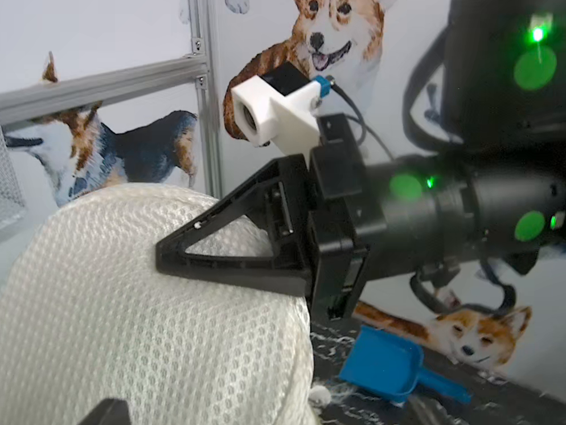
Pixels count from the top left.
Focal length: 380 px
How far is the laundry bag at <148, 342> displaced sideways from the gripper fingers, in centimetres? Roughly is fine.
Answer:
Compared with the fingertips, the laundry bag at <148, 342> sits off to the side by 5 cm left.
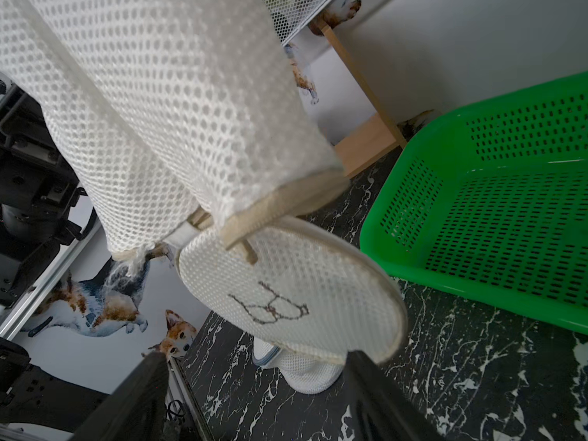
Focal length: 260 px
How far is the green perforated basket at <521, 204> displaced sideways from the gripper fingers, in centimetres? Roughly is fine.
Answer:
Compared with the fingertips, the green perforated basket at <521, 204> sits off to the side by 34 cm right.
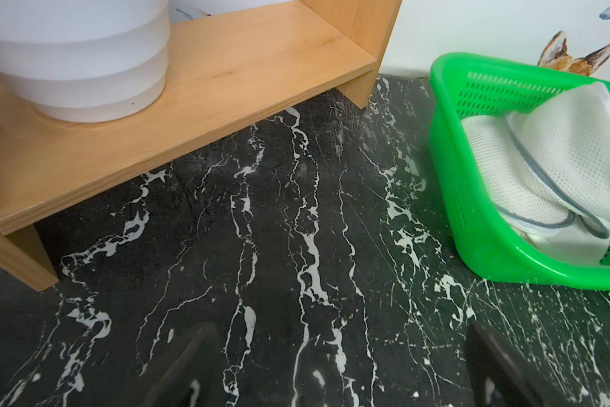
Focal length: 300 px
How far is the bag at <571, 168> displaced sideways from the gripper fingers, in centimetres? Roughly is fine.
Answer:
Compared with the fingertips, the bag at <571, 168> sits off to the side by 22 cm right.
